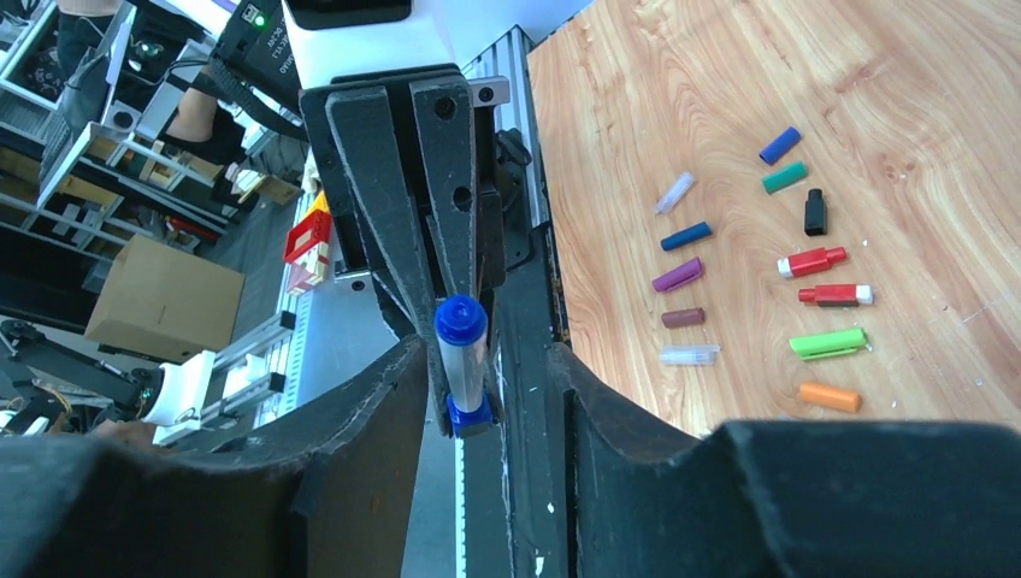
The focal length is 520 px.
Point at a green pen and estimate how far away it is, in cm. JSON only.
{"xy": [820, 346], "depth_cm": 32.8}
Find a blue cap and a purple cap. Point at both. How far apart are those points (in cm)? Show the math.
Blue cap: at (462, 319), depth ≈ 10.1 cm
Purple cap: at (685, 273), depth ≈ 41.2 cm
Difference across the image ≈ 15.3 cm
Depth difference = 41.2 − 10.1 = 31.1 cm
Total distance = √(difference across the image² + depth difference²) = √(15.3² + 31.1²) = 34.7 cm
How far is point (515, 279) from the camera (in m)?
0.551
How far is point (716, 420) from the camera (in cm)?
36.2
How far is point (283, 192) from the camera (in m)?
3.393
